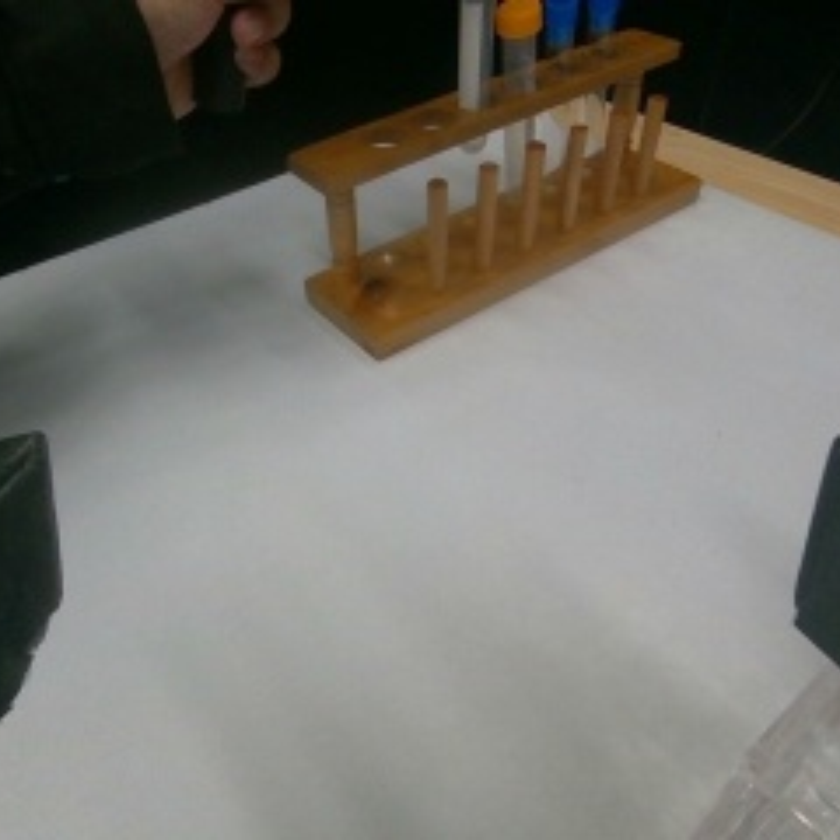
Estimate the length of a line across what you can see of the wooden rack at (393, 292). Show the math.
Physical size: about 9.3 cm
Edges: (471, 112), (534, 283)
Size in pixels = sqrt((534 - 471)^2 + (283 - 112)^2) = 182 px
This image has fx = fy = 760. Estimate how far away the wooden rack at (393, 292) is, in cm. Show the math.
Distance from the camera = focal length * physical size / size in pixels = 760 * 9.3 / 182 = 38.8 cm
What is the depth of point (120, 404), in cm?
36.6
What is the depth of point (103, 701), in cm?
25.4
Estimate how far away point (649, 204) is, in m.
0.431
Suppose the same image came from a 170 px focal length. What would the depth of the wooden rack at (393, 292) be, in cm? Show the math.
Distance from the camera = focal length * physical size / size in pixels = 170 * 9.3 / 182 = 8.7 cm
